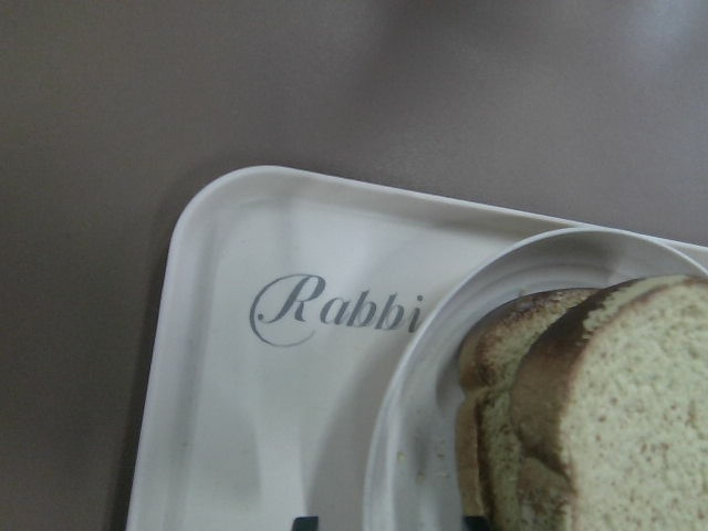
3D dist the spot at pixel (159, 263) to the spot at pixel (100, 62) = 77 mm
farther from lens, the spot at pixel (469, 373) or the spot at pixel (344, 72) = The spot at pixel (344, 72)
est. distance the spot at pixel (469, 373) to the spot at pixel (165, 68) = 160 mm
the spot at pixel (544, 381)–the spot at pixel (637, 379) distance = 26 mm
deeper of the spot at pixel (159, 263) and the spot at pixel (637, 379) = The spot at pixel (159, 263)
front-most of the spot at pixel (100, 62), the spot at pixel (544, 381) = The spot at pixel (544, 381)
